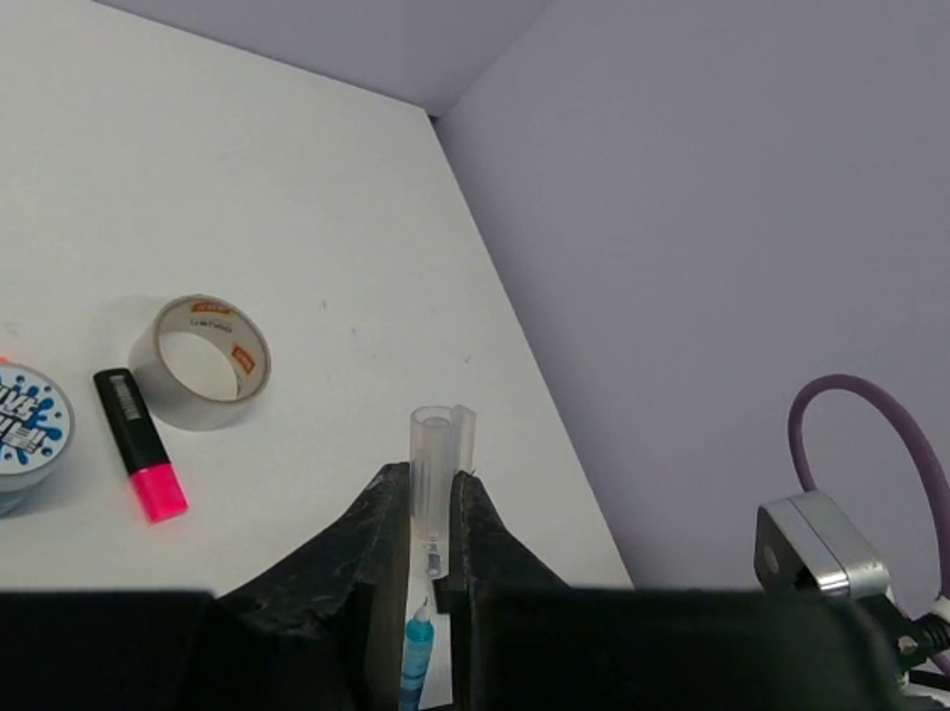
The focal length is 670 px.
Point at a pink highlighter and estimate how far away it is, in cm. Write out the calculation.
Location: (154, 481)
Edge pixels: (108, 370), (169, 517)
Span in the image = sqrt((169 - 108)^2 + (517 - 370)^2) = 159 px
True span: about 10.5 cm
Depth = focal length * true span / span in the image = 670 * 10.5 / 159 = 44.2 cm
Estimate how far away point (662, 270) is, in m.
0.746
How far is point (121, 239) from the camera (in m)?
0.488
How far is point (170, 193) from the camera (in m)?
0.535
